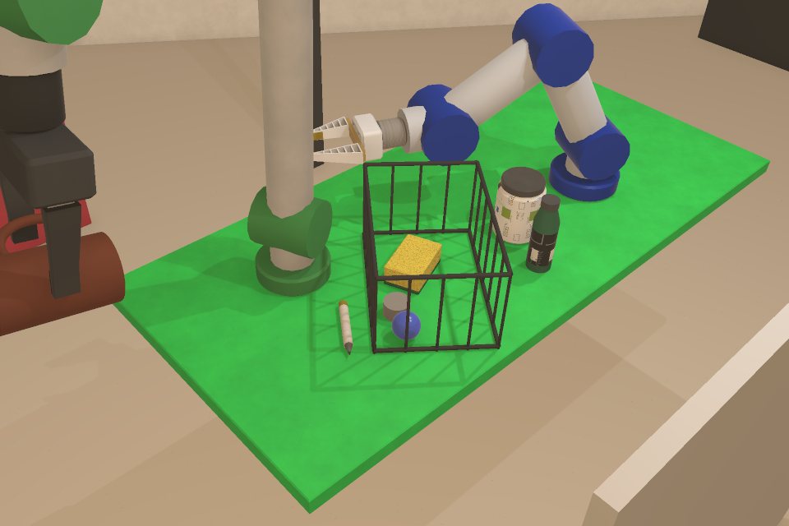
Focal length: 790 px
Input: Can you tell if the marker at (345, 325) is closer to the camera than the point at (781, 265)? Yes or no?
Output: yes
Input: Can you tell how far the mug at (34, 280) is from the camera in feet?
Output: 2.2
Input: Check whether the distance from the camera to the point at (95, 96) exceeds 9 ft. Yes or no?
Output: yes
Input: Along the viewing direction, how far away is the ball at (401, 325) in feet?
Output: 3.8
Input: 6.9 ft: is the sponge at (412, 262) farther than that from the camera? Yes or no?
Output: no
